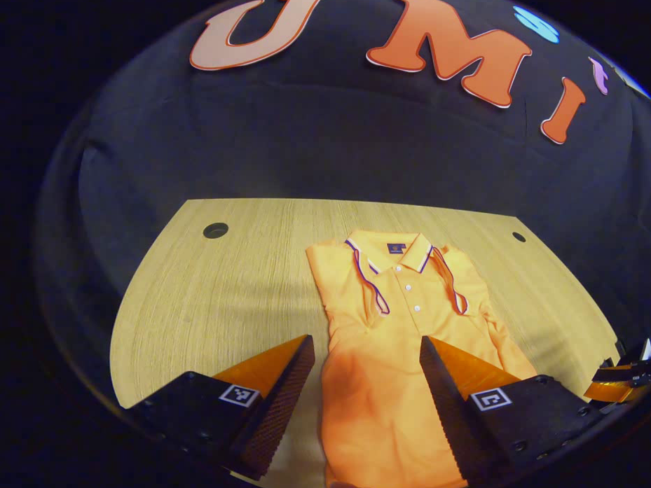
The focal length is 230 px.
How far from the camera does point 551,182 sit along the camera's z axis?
17.66 inches

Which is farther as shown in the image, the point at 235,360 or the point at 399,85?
the point at 399,85

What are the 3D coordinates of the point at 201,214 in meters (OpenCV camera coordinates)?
(-0.310, -0.081, 0.491)

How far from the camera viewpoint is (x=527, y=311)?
28.6cm

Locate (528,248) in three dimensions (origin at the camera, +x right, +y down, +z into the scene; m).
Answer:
(0.604, 0.011, 0.470)

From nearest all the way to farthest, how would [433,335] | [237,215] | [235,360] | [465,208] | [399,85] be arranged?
[235,360], [433,335], [399,85], [237,215], [465,208]

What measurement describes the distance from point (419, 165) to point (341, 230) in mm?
273

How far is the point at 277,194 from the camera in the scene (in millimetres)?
563

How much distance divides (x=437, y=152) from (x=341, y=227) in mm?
315

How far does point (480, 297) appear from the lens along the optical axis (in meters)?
0.309

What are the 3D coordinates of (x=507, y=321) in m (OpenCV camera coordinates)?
(0.313, 0.159, 0.275)

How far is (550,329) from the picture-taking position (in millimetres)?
239

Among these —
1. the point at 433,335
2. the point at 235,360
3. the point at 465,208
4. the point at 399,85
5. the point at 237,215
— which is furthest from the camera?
the point at 465,208

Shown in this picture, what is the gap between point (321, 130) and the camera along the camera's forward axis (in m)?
0.432

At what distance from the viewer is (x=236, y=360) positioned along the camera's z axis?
0.232m

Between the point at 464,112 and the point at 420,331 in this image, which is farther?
the point at 464,112

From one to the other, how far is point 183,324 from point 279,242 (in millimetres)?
245

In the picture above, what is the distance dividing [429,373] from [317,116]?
19.86 inches

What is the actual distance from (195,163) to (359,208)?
1.501 ft

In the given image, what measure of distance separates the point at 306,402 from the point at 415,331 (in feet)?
0.604

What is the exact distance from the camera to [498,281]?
1.181 feet

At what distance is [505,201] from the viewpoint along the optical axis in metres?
0.552

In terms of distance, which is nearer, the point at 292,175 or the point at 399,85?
the point at 399,85
